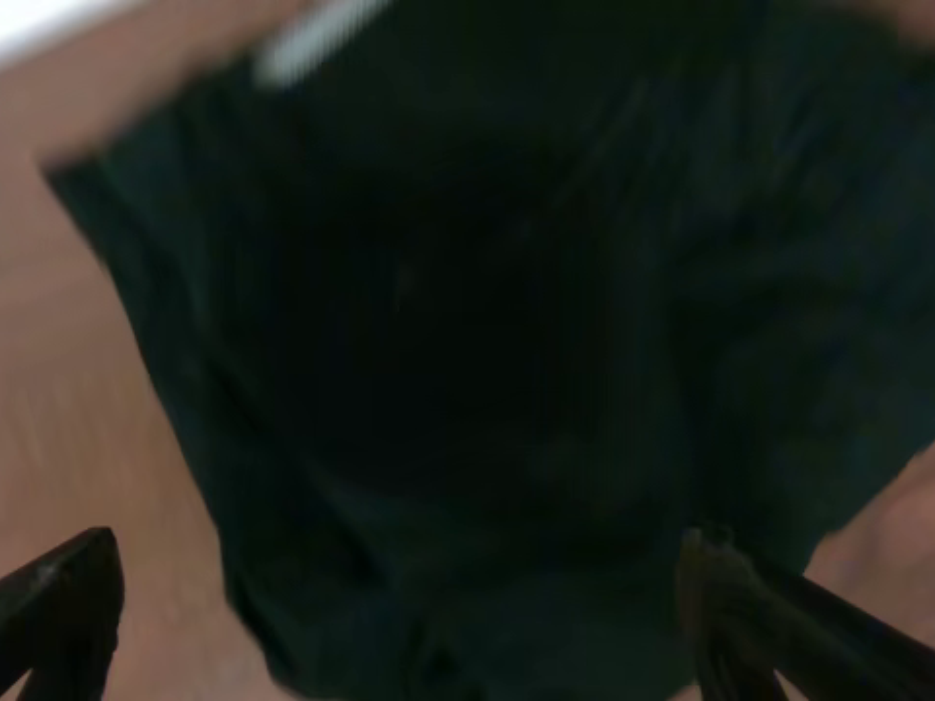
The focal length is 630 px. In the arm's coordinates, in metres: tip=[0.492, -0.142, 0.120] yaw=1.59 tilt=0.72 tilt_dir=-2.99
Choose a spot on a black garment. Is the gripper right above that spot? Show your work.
Black garment: pixel (569, 275)
Where the gripper would land: (436, 555)
Gap right in the picture ≈ 0.050 m
Gap up in the picture ≈ 0.098 m
Picture right, in the arm's axes = (cos(yaw), sin(yaw)) = (cos(1.59), sin(1.59)) = (-0.019, 1.000)
Picture up, in the arm's axes = (-sin(yaw), cos(yaw)) = (-1.000, -0.019)
Move = gap right × picture right + gap up × picture up = 0.050 × (-0.019, 1.000) + 0.098 × (-1.000, -0.019) = (-0.099, 0.048) m
New position = tip + move = (0.492, -0.142) + (-0.099, 0.048) = (0.393, -0.094) m
Distance to move = √((-0.099)² + 0.048²) = 0.110 m
Lined up (within 0.02 m)? 0.110 ≥ 0.02, so no
